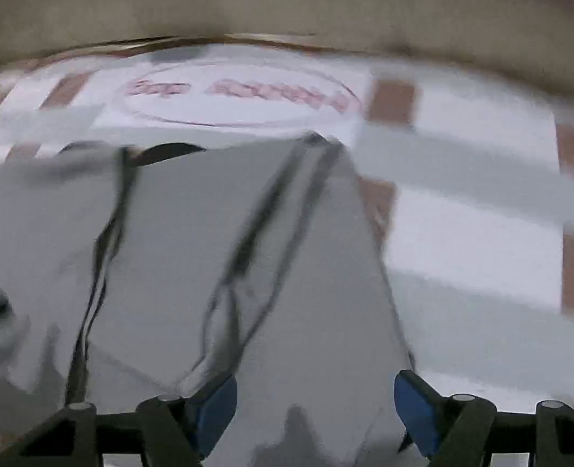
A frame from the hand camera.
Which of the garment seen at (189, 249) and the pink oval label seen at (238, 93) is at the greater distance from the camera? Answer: That's the pink oval label.
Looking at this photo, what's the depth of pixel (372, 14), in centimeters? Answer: Approximately 35 cm.
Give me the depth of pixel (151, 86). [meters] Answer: That's 0.44 m.
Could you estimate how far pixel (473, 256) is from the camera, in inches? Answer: Pixel (473, 256) sits about 11 in away.
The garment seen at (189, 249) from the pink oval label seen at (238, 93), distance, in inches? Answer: roughly 7 in
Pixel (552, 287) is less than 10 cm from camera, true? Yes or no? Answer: no
